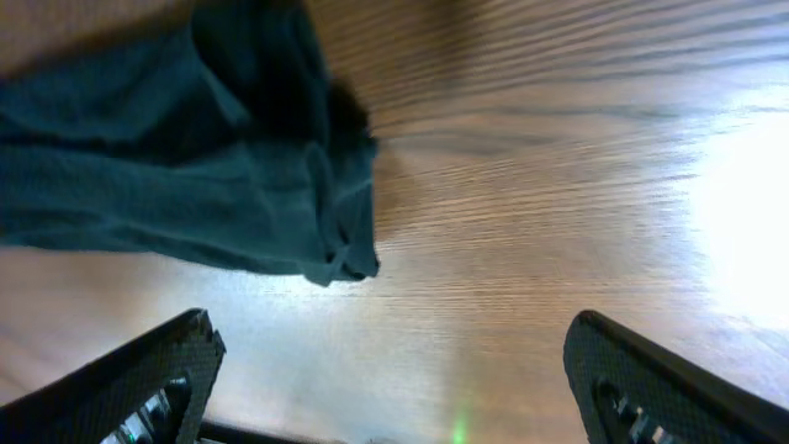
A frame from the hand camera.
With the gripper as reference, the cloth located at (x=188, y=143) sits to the left.
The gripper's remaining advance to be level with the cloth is 11cm.
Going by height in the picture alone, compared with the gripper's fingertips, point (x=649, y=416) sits lower.
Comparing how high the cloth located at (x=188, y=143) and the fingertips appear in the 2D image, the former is higher.
